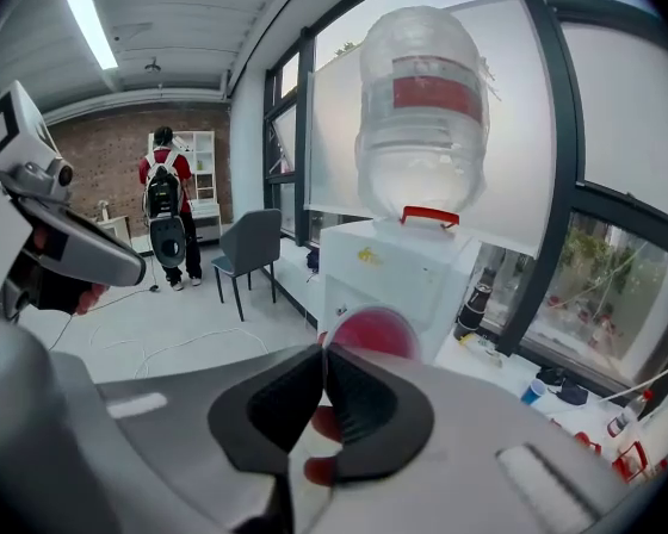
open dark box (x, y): can't see any open dark box
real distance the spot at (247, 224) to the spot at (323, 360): 0.992 m
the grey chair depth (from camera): 1.007 m
